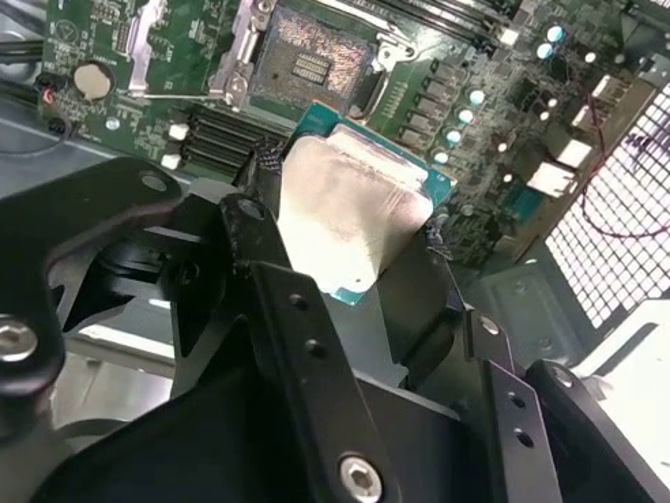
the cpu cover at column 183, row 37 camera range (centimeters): 28.7
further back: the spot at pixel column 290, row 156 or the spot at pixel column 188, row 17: spot at pixel column 188, row 17
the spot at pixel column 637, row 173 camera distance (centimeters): 27.3
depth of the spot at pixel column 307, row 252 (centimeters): 14.7
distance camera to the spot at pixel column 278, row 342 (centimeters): 7.6
